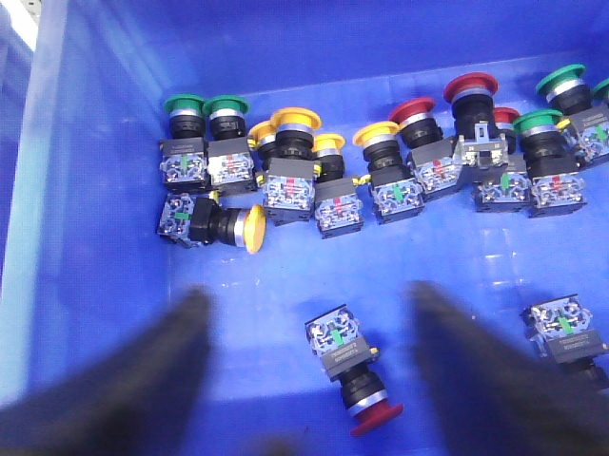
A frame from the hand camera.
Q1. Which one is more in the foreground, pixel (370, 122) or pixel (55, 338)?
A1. Pixel (55, 338).

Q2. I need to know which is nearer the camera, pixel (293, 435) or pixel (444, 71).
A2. Pixel (293, 435).

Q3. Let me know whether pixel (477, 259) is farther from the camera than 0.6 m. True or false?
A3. False.

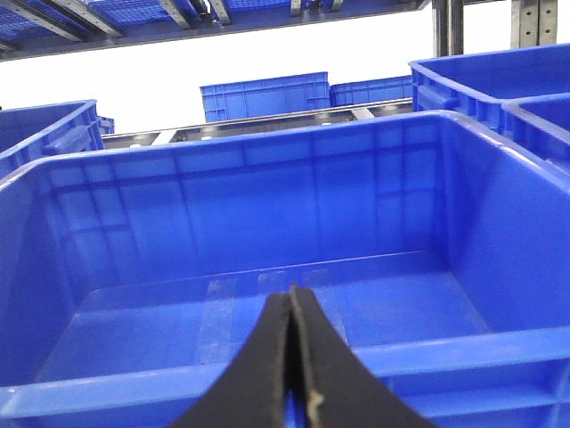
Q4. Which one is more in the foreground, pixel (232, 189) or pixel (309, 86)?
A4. Pixel (232, 189).

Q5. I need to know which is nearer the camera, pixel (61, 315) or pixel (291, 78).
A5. Pixel (61, 315).

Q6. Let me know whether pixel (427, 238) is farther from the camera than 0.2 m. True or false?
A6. True.

